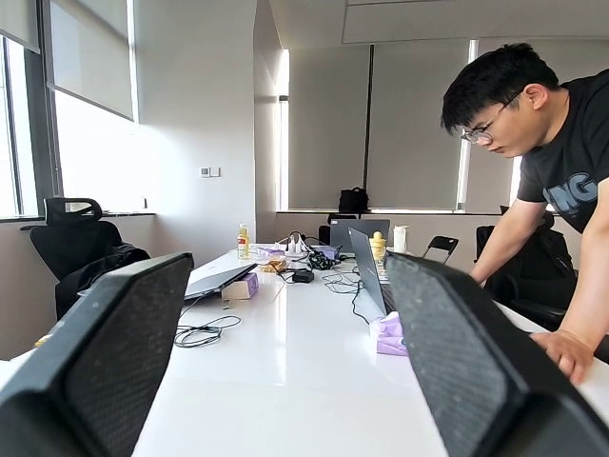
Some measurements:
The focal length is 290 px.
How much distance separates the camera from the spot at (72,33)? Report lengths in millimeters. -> 1751 millimeters
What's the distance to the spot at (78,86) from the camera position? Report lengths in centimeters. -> 182.6 centimeters
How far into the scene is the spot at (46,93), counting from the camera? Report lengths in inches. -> 63.6 inches
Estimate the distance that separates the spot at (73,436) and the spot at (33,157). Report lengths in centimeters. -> 215.3 centimeters
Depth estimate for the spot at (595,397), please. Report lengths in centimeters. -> 45.1 centimeters
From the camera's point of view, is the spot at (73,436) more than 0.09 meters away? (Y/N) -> N
